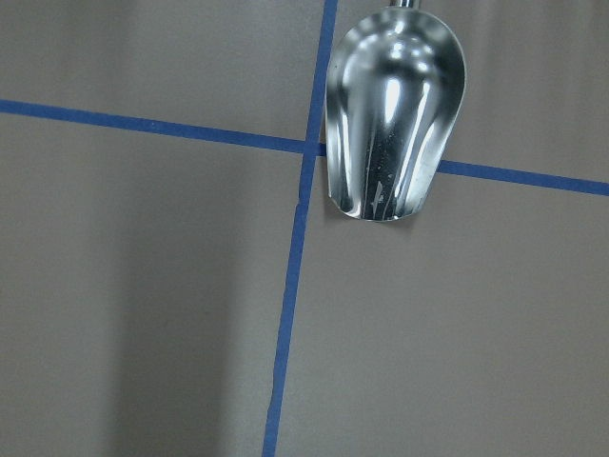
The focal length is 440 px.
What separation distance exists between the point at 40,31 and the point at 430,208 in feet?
1.090

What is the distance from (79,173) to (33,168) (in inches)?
1.39

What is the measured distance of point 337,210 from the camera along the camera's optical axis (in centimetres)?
34.4

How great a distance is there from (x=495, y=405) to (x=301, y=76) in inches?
11.83

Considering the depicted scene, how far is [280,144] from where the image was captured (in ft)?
1.126

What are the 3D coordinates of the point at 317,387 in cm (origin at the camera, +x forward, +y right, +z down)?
(34.5, 0.9, 12.6)

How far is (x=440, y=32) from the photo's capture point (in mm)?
300

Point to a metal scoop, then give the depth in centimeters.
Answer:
(394, 115), 31.3 centimeters

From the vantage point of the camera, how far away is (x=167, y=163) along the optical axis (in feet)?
1.119

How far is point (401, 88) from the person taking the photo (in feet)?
1.015

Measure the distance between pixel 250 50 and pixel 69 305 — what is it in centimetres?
24.2

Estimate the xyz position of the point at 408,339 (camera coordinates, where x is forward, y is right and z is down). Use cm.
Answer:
(34.6, 8.1, 8.8)

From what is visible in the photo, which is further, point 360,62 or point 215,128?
point 215,128

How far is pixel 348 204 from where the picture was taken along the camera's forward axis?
0.330 m

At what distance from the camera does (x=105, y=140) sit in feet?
1.115

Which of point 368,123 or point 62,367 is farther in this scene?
point 62,367

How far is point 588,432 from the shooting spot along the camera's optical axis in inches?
13.76

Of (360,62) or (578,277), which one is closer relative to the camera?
(360,62)
